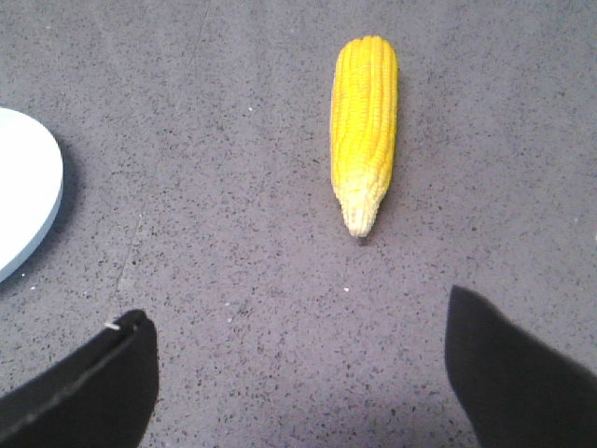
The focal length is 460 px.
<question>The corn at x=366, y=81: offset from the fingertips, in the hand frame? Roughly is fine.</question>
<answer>Right 5 cm, then up 4 cm, then forward 26 cm</answer>
